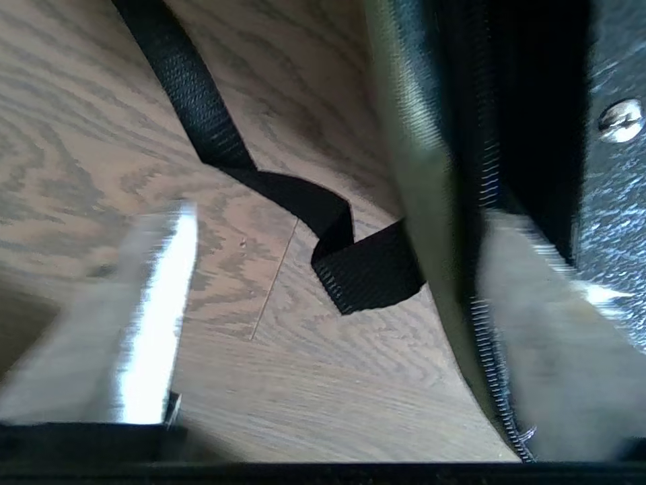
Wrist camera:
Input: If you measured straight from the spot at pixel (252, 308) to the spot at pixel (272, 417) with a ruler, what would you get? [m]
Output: 0.135
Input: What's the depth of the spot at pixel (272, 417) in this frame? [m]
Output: 0.393
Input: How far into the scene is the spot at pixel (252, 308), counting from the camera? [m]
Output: 0.317
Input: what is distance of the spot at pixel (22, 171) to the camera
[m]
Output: 0.258
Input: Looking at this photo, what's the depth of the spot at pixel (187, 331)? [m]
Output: 0.333
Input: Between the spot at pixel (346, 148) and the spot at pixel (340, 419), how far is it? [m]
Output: 0.257
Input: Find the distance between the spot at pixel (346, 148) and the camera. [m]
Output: 0.248
